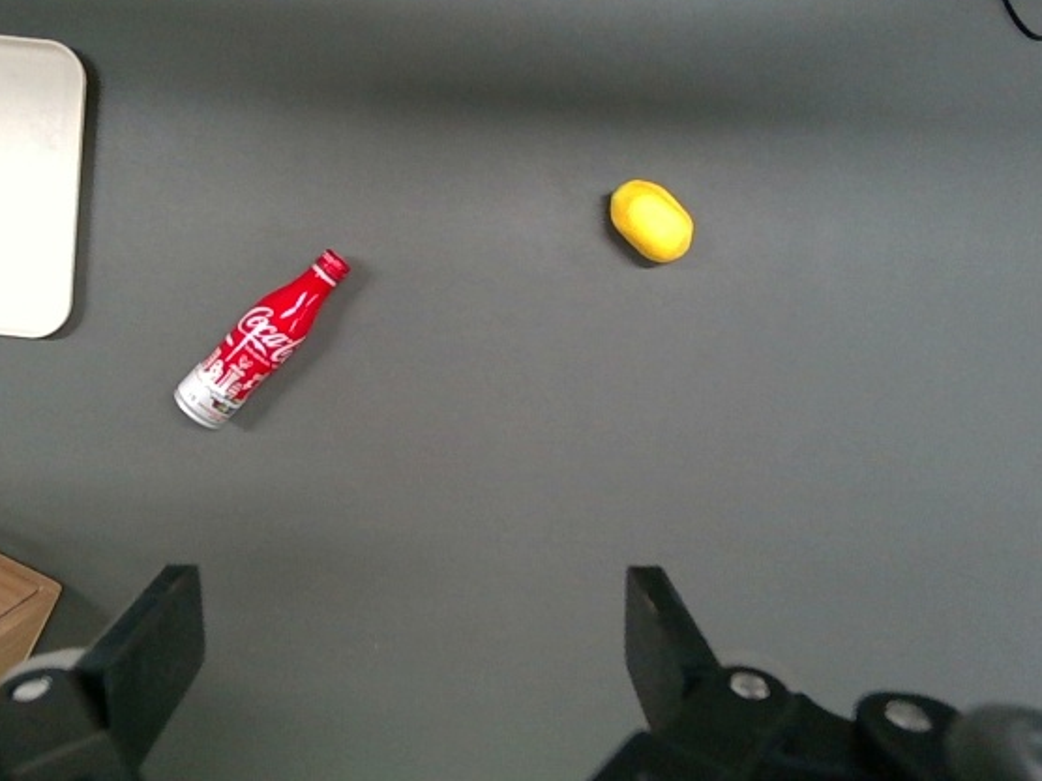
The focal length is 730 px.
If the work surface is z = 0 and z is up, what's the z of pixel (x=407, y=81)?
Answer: Its height is 0.0 cm.
